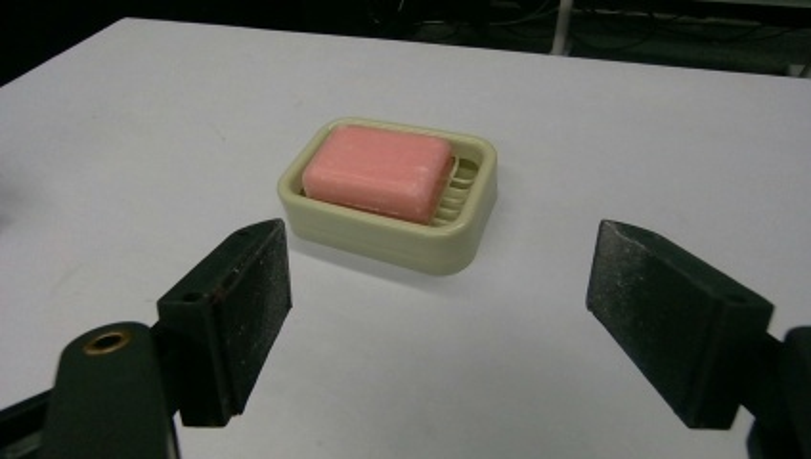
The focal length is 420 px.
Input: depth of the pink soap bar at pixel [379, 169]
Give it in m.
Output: 0.231 m
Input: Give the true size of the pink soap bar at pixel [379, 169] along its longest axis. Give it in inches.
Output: 3.0 in
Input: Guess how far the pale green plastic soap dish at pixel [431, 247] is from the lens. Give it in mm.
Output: 218 mm
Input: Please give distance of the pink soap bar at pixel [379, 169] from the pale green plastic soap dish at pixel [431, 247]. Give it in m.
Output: 0.053 m
